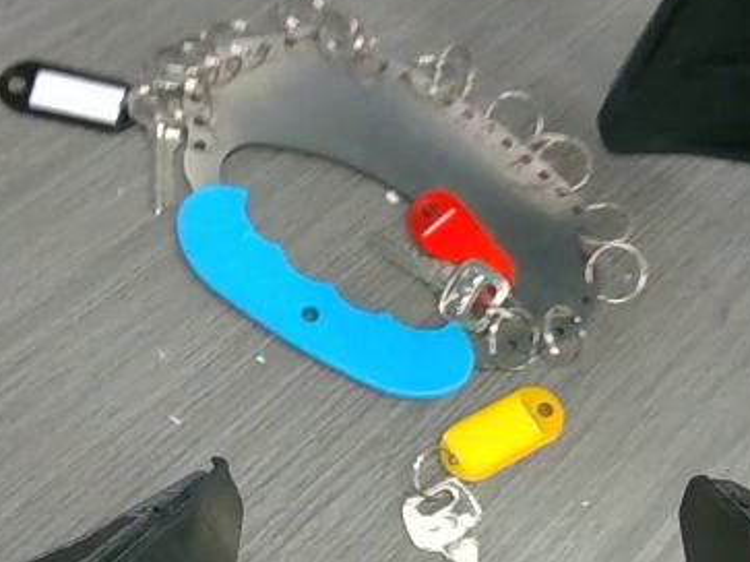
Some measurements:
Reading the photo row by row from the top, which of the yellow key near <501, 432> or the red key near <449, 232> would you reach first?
The red key.

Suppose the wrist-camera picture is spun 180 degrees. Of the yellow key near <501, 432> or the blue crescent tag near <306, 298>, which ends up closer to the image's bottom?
The blue crescent tag.

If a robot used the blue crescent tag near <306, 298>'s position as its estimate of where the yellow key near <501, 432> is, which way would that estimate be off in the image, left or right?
Left.

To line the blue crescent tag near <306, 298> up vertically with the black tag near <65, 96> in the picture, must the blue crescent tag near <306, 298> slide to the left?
Yes.

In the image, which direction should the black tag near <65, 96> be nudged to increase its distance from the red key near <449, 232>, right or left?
Left.

